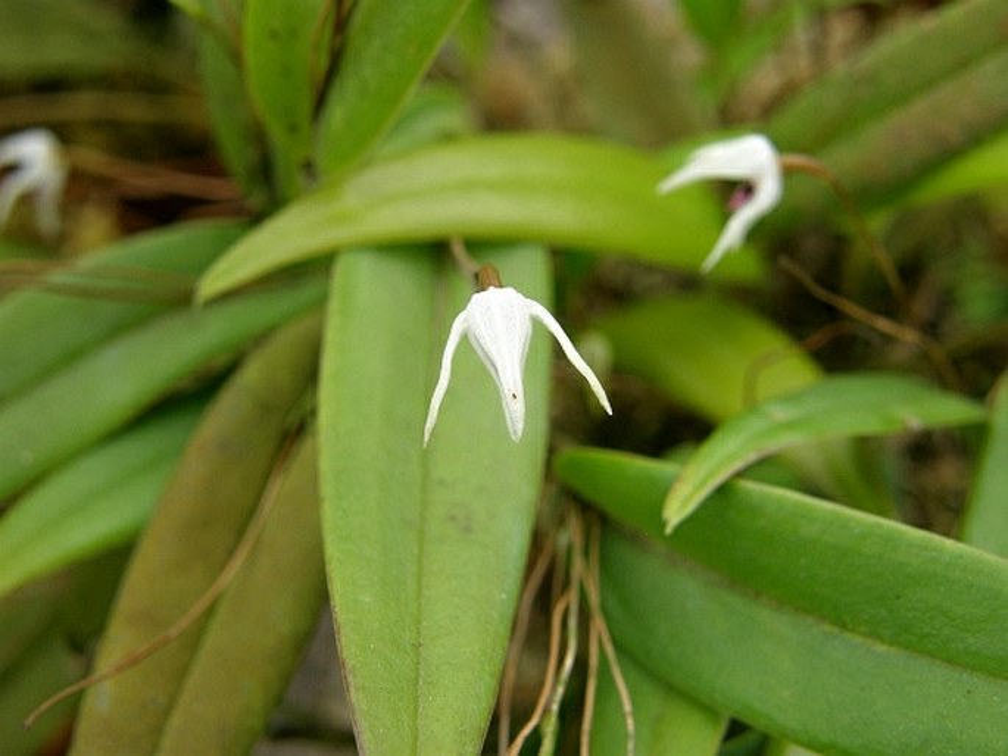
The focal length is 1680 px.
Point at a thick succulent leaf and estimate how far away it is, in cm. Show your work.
Location: (490, 205)
Edges: (208, 271), (702, 196)
Apparent size = √((702 − 208)² + (271 − 196)²) = 500 px
Physical size ≈ 5.3 cm
Distance = focal length × physical size / apparent size = 1680 × 5.3 / 500 = 17.8 cm
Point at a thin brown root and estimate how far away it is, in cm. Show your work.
Location: (189, 615)
Edges: (24, 727), (289, 450)
Apparent size = √((289 − 24)² + (727 − 450)²) = 383 px
Physical size ≈ 3.7 cm
Distance = focal length × physical size / apparent size = 1680 × 3.7 / 383 = 16.2 cm
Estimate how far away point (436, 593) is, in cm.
14.6
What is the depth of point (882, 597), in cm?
14.4
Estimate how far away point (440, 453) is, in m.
0.156
